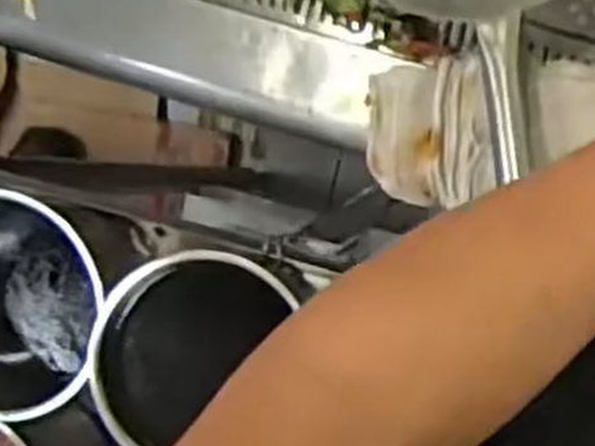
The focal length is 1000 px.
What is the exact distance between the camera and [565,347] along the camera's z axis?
401mm

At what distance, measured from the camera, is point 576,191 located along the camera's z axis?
0.399 meters

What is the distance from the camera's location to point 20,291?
804mm

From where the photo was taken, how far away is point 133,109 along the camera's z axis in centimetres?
160.8

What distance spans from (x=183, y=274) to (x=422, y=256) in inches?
14.64

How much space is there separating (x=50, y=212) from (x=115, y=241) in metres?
0.081

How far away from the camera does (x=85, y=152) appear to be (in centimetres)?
160.2

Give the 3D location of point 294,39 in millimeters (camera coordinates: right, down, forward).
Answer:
(2, -131, 752)

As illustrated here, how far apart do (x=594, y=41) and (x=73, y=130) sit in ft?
3.379

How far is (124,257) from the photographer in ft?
2.509

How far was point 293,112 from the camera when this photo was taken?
76.5cm

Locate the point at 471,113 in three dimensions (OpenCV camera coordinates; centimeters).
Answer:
(12.0, -7.5, 68.6)

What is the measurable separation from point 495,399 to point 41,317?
493 mm

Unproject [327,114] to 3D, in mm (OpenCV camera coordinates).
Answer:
(25, -79, 759)

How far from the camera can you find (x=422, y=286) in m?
0.375

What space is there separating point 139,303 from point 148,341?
31 millimetres

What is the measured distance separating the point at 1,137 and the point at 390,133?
1008 mm

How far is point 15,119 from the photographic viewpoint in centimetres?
160.6
